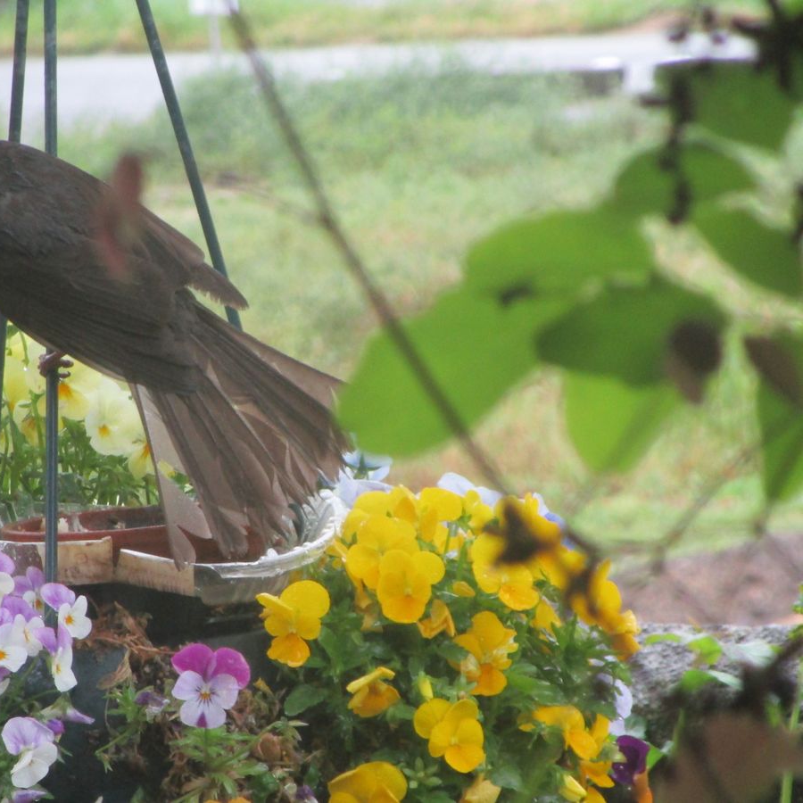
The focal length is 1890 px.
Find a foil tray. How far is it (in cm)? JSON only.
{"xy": [161, 567], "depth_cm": 84.5}
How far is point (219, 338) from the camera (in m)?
0.963
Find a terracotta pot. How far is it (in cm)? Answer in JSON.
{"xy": [116, 530], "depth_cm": 90.6}
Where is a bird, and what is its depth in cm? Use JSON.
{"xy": [122, 321], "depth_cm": 93.3}
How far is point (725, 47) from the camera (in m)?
0.494
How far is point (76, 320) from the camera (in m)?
0.928
